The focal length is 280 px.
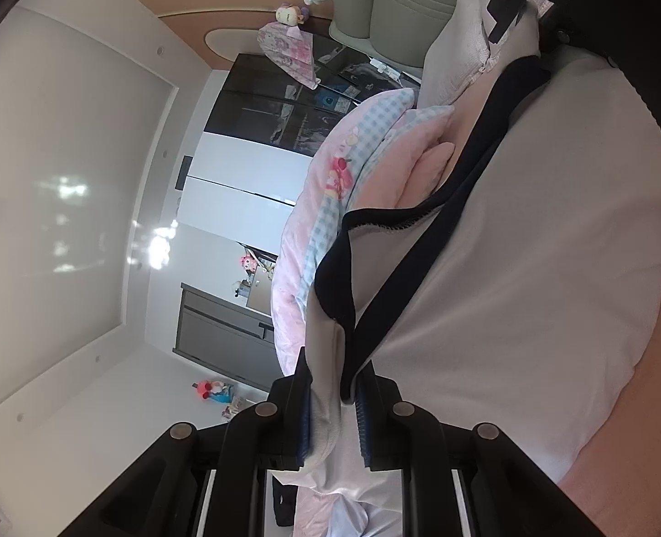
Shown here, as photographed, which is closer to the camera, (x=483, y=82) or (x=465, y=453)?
(x=465, y=453)

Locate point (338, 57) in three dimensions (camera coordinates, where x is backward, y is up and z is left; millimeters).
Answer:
(-1842, 1752, -65)

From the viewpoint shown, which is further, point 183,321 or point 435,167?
point 183,321

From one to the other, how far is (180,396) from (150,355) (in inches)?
27.82

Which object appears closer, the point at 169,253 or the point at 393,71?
the point at 393,71

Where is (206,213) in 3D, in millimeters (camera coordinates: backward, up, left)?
(-2030, 443, 974)

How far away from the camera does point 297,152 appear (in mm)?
1980

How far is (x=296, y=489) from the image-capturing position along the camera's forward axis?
59.90 inches

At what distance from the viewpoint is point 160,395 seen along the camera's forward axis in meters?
2.188

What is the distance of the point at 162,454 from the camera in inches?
1.99

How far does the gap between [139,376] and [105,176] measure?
1972 mm

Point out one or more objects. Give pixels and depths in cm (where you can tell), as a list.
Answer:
- bed (656, 402)
- pink pillow (454, 61): 61.3 cm

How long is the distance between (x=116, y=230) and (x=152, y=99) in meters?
1.202

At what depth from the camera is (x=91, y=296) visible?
5.962ft

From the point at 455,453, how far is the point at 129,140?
2.635m

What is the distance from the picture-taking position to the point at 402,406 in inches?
2.94

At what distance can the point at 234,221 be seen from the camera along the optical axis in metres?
2.040

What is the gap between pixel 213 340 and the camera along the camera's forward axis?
9.021 feet
